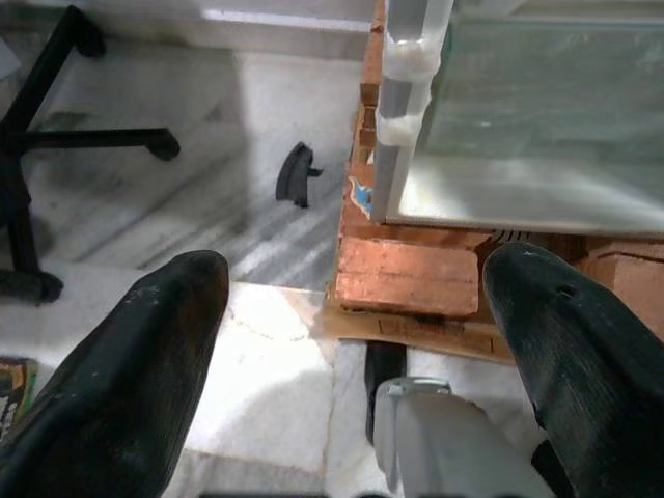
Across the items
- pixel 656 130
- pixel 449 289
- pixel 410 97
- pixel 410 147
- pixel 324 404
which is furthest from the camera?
pixel 324 404

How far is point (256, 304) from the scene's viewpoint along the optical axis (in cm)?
71.0

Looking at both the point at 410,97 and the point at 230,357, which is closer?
the point at 410,97

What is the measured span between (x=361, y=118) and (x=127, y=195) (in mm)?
466

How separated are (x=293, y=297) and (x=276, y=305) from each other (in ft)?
0.10

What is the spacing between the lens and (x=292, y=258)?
0.73 meters

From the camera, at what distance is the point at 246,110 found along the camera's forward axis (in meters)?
0.81

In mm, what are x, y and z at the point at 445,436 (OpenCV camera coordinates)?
(67, 110, 250)

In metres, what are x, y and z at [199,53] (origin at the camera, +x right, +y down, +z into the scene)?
(-0.273, -0.407, 0.853)

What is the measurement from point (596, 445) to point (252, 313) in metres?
0.67

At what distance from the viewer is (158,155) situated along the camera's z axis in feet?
2.60

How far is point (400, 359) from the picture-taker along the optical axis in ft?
2.15

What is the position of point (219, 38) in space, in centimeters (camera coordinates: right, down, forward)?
(-22.6, -42.4, 82.8)

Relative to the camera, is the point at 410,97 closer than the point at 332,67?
Yes

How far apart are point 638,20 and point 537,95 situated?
0.10m

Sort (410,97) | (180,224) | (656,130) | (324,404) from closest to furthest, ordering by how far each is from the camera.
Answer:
(410,97) → (656,130) → (324,404) → (180,224)

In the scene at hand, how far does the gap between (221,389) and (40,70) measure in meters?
0.68

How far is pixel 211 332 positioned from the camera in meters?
0.09

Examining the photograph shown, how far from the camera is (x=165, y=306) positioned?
0.07 m

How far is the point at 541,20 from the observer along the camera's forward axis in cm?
28.2

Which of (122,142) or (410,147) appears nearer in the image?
(410,147)

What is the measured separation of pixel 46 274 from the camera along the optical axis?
723mm

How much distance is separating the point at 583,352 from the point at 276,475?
66.7 cm
